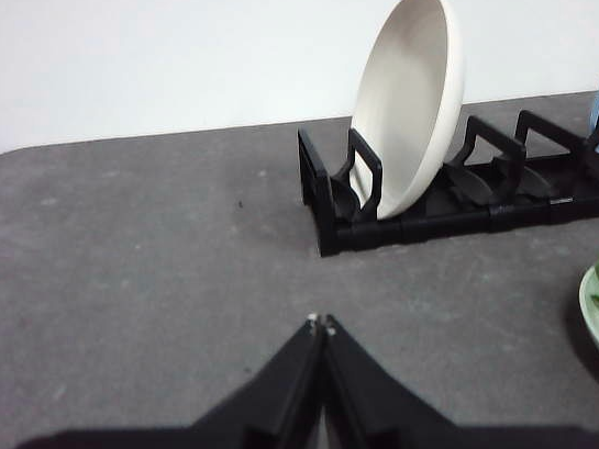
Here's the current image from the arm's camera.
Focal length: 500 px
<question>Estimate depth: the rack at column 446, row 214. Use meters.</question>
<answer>0.444 m</answer>
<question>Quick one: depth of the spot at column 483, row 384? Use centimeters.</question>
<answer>29.5 cm</answer>
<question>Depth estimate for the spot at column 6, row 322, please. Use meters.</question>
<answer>0.381 m</answer>
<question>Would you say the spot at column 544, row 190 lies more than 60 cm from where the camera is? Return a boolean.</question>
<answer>False</answer>
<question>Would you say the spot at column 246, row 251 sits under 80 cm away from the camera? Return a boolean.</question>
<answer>True</answer>
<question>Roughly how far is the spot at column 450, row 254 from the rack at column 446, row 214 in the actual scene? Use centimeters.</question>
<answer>4.2 cm</answer>
